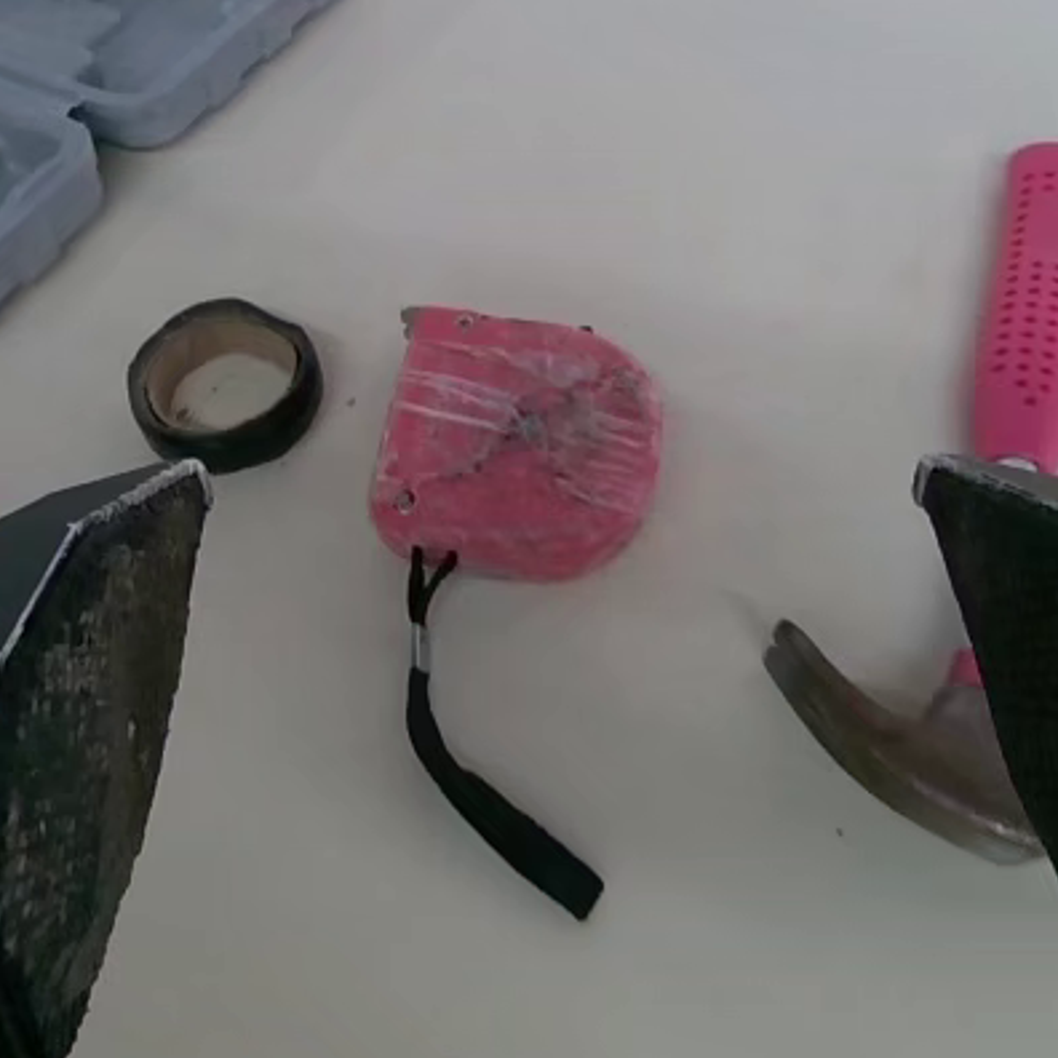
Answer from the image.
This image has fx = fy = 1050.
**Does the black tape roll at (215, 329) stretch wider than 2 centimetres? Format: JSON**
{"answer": true}

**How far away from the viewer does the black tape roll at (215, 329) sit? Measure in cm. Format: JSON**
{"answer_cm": 24.3}

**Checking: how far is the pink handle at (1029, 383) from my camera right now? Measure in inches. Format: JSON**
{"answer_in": 8.6}

